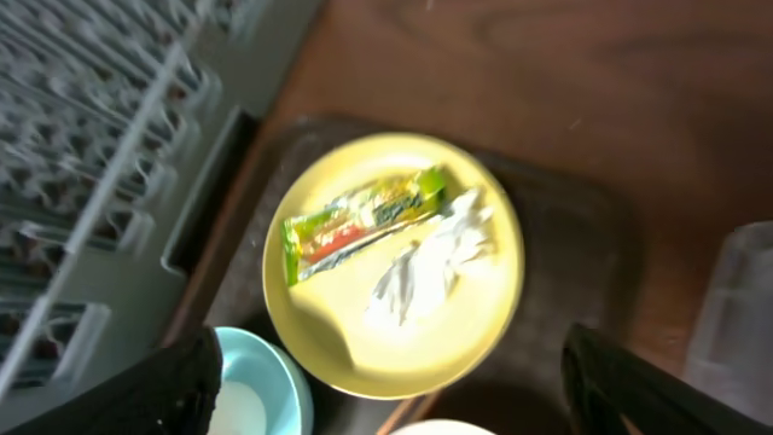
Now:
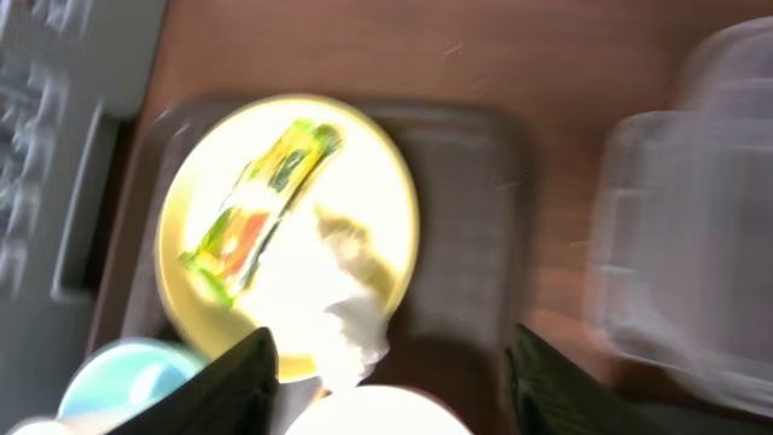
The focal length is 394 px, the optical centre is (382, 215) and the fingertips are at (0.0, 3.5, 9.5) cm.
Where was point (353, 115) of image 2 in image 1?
[474, 166]
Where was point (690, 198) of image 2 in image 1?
out of view
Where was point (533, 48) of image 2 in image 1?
[653, 140]
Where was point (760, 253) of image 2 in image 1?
out of view
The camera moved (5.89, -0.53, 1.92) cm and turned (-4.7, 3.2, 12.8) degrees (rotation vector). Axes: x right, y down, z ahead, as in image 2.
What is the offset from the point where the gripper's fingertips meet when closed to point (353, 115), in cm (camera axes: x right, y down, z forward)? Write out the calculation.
Match in image 1: (474, 166)
Lens distortion: small
Corrected for the turn = (474, 166) rotated by (4.7, -3.2, -12.8) degrees = (436, 117)
Shift in x = 436 − 353 = 83 px
Pixels from centre = 436 − 382 = 54 px
Depth = (focal length × move right − pixels from centre × move ahead) ÷ shift = (394 × 5.89 − 54 × 1.92) ÷ 83 = (2320.66 − 103.68) ÷ 83 = 2216.98 ÷ 83 = 26.7 cm
Right of the camera = (x − centre x) × depth ÷ focal length = (353 − 382) × 26.7 ÷ 394 = -2.0 cm
Down from the camera = (y − centre y) × depth ÷ focal length = (115 − 215) × 26.7 ÷ 394 = -6.8 cm
From the fingertips = (right, down, depth) − fingertips = (-2.0, -6.8, 26.7) − (0.0, 3.5, 9.5) = (-2.0, -10.3, 17.2) cm
Between the fingers? no
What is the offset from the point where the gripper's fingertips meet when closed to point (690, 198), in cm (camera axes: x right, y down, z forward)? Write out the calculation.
Match in image 1: out of view, so can't triangulate
Depth ≈ 21.6 cm
Right of the camera ≈ 17.1 cm
Down from the camera ≈ -0.9 cm
From the fingertips = (right, down, depth) − fingertips = (17.1, -0.9, 21.6) − (0.0, 3.5, 9.5) = (17.1, -4.4, 12.1) cm
Between the fingers? no
